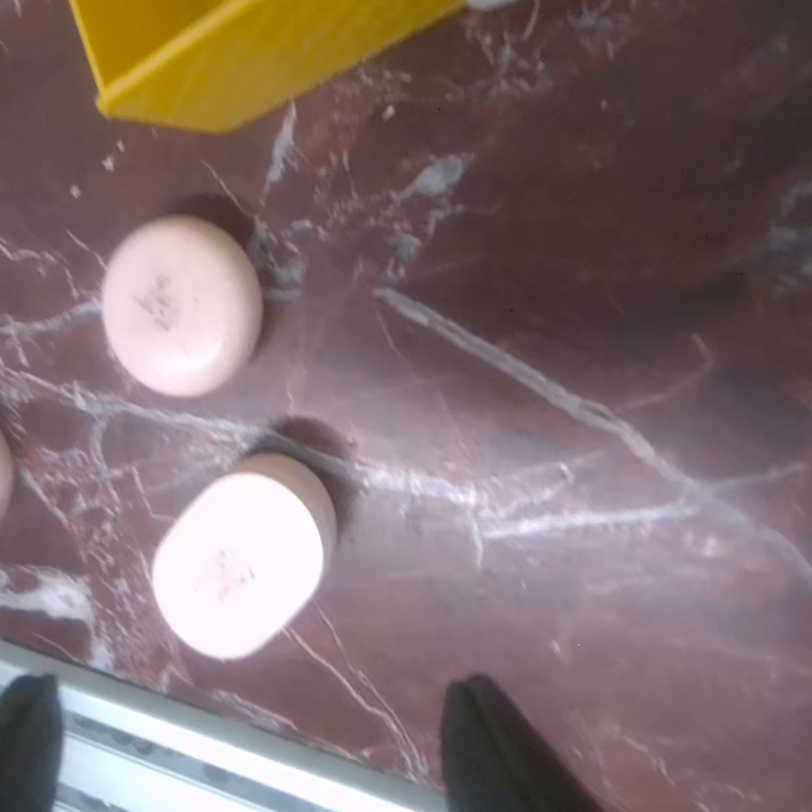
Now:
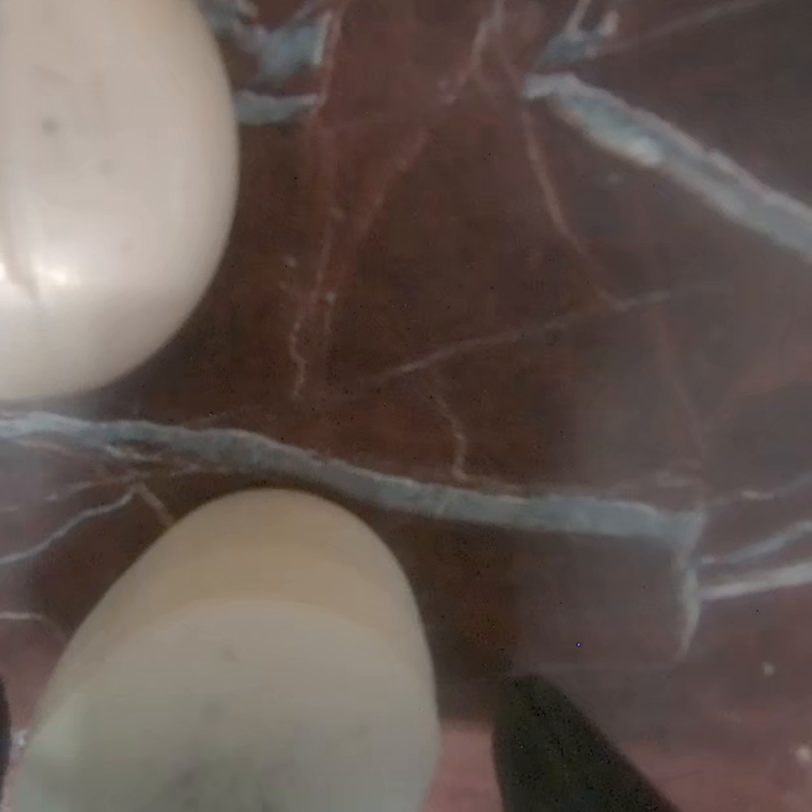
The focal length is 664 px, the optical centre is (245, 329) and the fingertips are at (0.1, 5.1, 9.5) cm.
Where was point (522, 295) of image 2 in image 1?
[380, 374]
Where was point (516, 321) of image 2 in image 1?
[379, 386]
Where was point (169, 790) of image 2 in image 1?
[214, 561]
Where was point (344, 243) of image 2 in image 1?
[308, 348]
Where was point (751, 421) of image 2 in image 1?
[485, 440]
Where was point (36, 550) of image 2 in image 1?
[174, 483]
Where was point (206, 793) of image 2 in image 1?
[229, 563]
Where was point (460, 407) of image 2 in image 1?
[358, 424]
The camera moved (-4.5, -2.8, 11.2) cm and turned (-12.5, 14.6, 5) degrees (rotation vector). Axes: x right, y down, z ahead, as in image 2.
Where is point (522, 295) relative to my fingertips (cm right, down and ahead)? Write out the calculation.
Match in image 1: (380, 374)
Lens distortion: small
Corrected for the turn = (380, 374) rotated by (12.5, -14.6, -5) degrees = (206, 224)
Shift in x = 206 - 522 = -316 px
Pixels from centre = 206 - 245 = -39 px
Depth = (focal length · move right - pixels from centre · move ahead) / shift = (664 · (-4.5) - (-39) · 11.2) / (-316) = (-2988 - (-436.8)) / (-316) = -2551.2 / (-316) = 8.1 cm
Right of the camera = (x - centre x) · depth / focal length = (522 - 245) · 8.1 / 664 = 3.4 cm
Down from the camera = (y - centre y) · depth / focal length = (295 - 329) · 8.1 / 664 = -0.4 cm
From the fingertips = (right, down, depth) - fingertips = (3.4, -0.4, 8.1) - (0.1, 5.1, 9.5) = (3.3, -5.5, -1.4) cm
Between the fingers? no
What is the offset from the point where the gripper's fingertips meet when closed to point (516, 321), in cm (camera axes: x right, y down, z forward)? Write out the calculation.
Match in image 1: (379, 386)
Lens distortion: small
Corrected for the turn = (379, 386) rotated by (12.5, -14.6, -5) degrees = (206, 236)
Shift in x = 206 - 516 = -310 px
Pixels from centre = 206 - 245 = -39 px
Depth = (focal length · move right - pixels from centre · move ahead) / shift = (664 · (-4.5) - (-39) · 11.2) / (-310) = (-2988 - (-436.8)) / (-310) = -2551.2 / (-310) = 8.2 cm
Right of the camera = (x - centre x) · depth / focal length = (516 - 245) · 8.2 / 664 = 3.3 cm
Down from the camera = (y - centre y) · depth / focal length = (321 - 329) · 8.2 / 664 = -0.1 cm
From the fingertips = (right, down, depth) - fingertips = (3.3, -0.1, 8.2) - (0.1, 5.1, 9.5) = (3.2, -5.2, -1.3) cm
Between the fingers? no
